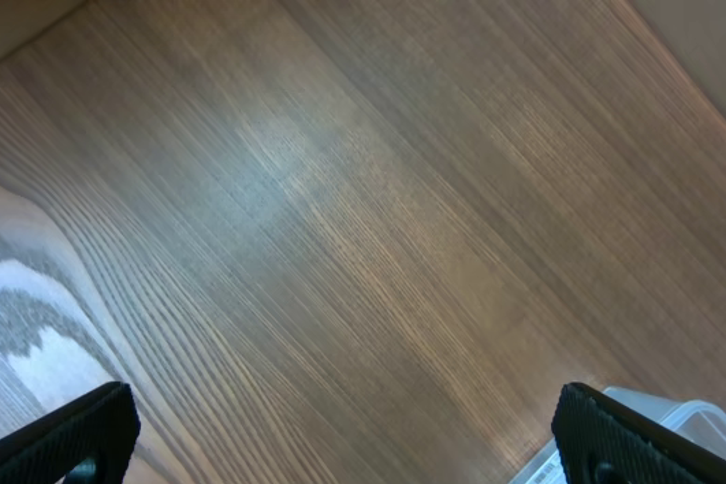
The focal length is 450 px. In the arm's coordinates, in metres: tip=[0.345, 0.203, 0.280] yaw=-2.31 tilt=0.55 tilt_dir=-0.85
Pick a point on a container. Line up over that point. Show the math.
Container: at (696, 419)
Where the gripper would land: (325, 317)
Gap right in the image ≈ 0.271 m
Gap up in the image ≈ -0.068 m
Image right, in the arm's axes = (cos(yaw), sin(yaw)) = (cos(-2.31), sin(-2.31)) = (-0.674, -0.739)
Image up, in the arm's axes = (-sin(yaw), cos(yaw)) = (0.739, -0.674)
Move = gap right × image right + gap up × image up = 0.271 × (-0.674, -0.739) + (-0.068) × (0.739, -0.674) = (-0.233, -0.154) m
Goal = tip + move = (0.345, 0.203) + (-0.233, -0.154) = (0.112, 0.049) m
Length of the move = √((-0.233)² + (-0.154)²) = 0.279 m
Lined up already (within 0.02 m)? 0.279 ≥ 0.02, so no
